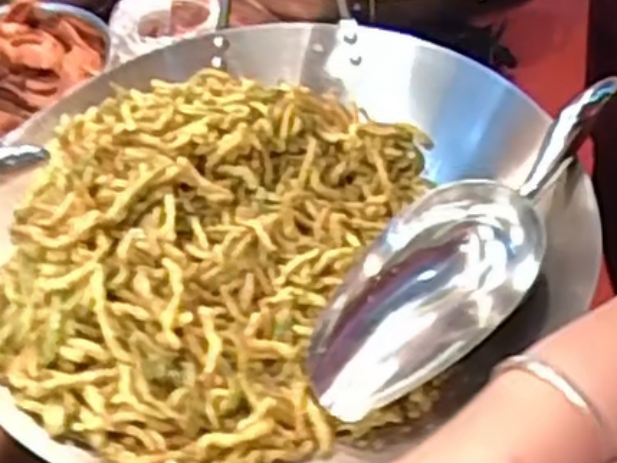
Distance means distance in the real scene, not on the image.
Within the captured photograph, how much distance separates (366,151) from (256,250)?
0.12 metres

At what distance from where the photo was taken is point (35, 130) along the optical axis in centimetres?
61.7

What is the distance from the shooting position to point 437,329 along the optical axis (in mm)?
554

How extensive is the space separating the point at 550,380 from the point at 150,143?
0.32 meters

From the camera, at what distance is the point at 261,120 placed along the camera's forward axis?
0.60 meters

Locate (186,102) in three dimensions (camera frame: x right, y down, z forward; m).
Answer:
(-0.079, -0.084, 0.606)

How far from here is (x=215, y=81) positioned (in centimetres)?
64.8

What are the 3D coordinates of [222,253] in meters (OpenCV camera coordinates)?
(-0.051, 0.013, 0.561)

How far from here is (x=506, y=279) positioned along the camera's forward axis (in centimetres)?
56.0

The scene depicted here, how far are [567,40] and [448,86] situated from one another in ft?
3.34

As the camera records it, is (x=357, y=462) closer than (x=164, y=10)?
Yes

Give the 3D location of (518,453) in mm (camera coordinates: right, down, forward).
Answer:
(73, 77, 322)

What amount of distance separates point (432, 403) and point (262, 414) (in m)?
0.10

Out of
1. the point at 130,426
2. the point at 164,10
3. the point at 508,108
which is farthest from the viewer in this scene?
the point at 164,10

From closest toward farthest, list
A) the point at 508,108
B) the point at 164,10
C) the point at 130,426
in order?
the point at 130,426, the point at 508,108, the point at 164,10

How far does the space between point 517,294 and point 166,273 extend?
8.25 inches

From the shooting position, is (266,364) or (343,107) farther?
(343,107)

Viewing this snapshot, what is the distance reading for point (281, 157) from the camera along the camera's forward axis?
615 millimetres

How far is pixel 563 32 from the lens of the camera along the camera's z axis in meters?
1.54

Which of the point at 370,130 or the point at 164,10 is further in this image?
the point at 164,10

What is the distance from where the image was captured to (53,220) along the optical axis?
1.800 ft

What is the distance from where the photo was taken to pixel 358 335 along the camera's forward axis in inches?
22.09

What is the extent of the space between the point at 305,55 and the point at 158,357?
0.26 metres
